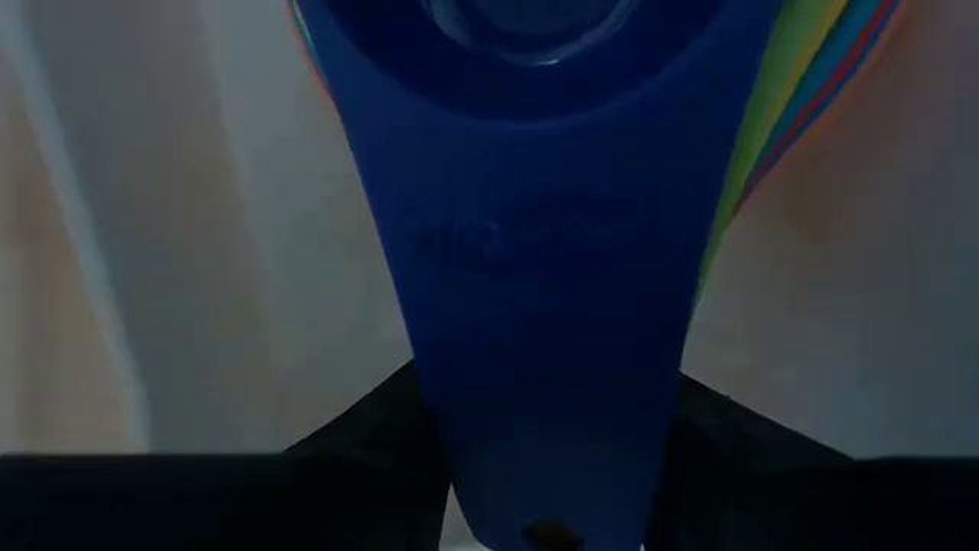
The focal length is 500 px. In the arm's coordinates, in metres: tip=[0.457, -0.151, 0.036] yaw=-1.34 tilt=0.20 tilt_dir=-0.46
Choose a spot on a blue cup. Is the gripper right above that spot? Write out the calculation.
Blue cup: at (536, 323)
Spot straight below the gripper: (538, 366)
Offset right in the image ≈ -0.010 m
Offset up in the image ≈ 0.023 m
Image right, in the arm's axes = (cos(yaw), sin(yaw)) = (cos(-1.34), sin(-1.34)) = (0.229, -0.973)
Image up, in the arm's axes = (-sin(yaw), cos(yaw)) = (0.973, 0.229)
Move = offset right × image right + offset up × image up = -0.010 × (0.229, -0.973) + 0.023 × (0.973, 0.229) = (0.020, 0.015) m
Target = tip + move = (0.457, -0.151) + (0.020, 0.015) = (0.477, -0.136) m
Length of the move = √(0.020² + 0.015²) = 0.025 m
Lined up (within 0.02 m)? 0.025 ≥ 0.02, so no
